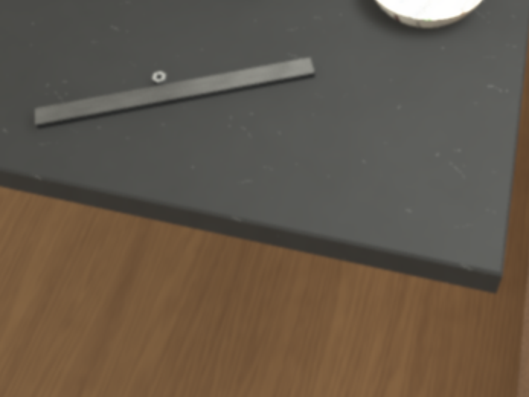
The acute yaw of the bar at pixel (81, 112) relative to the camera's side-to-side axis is 10°.
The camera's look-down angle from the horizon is 57°.
